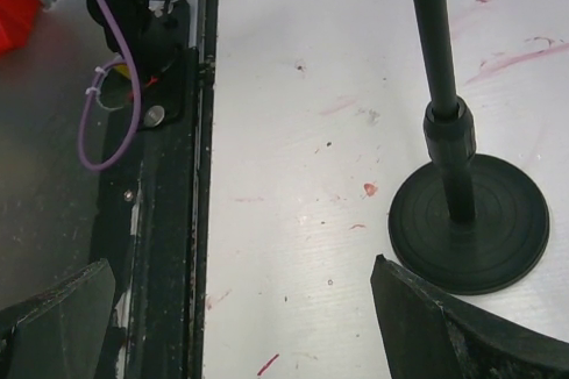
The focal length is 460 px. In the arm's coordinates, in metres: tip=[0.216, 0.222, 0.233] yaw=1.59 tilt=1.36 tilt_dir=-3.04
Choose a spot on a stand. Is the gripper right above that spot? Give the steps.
Stand: pixel (466, 222)
Going straight down, the gripper lands at: (374, 367)
Error right in the picture ≈ 0.081 m
Error up in the picture ≈ 0.091 m
Picture right, in the arm's axes = (cos(yaw), sin(yaw)) = (cos(1.59), sin(1.59)) = (-0.019, 1.000)
Picture up, in the arm's axes = (-sin(yaw), cos(yaw)) = (-1.000, -0.019)
Move = error right × picture right + error up × picture up = 0.081 × (-0.019, 1.000) + 0.091 × (-1.000, -0.019) = (-0.093, 0.079) m
Goal = tip + move = (0.216, 0.222) + (-0.093, 0.079) = (0.123, 0.301) m
Length of the move = √((-0.093)² + 0.079²) = 0.122 m
Lined up (within 0.02 m)? 0.122 ≥ 0.02, so no
